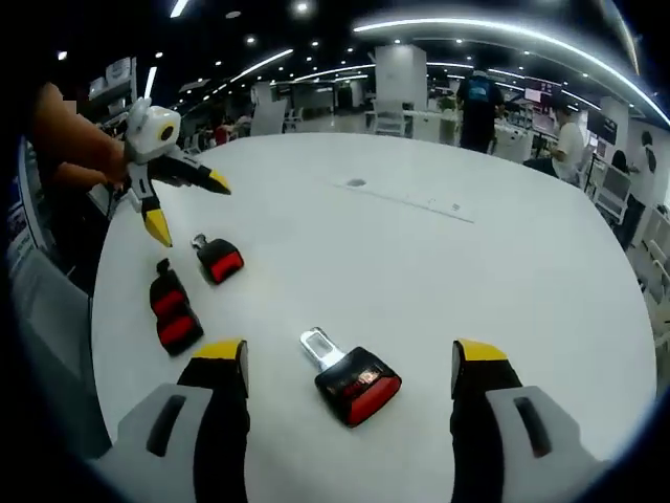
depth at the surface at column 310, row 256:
0.306 m.
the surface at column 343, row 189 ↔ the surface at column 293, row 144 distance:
0.823 m.
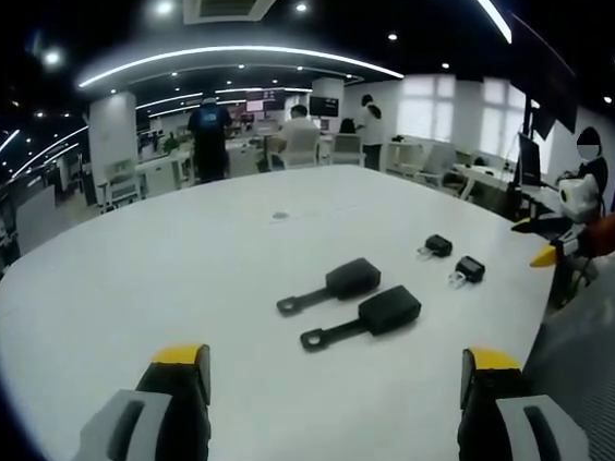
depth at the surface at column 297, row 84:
5.562 m.
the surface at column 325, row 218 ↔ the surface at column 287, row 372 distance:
0.430 m.
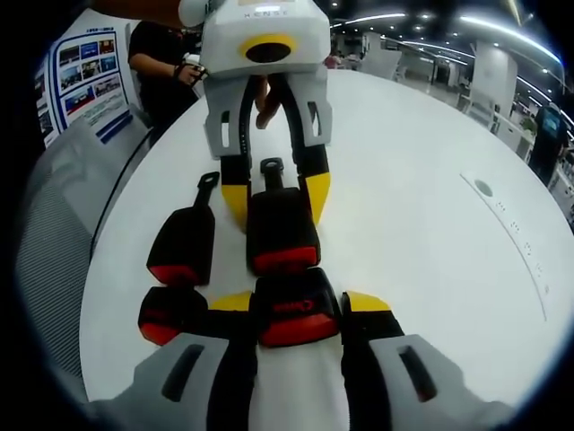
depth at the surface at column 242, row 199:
0.149 m.
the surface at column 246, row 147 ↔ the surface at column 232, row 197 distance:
0.041 m.
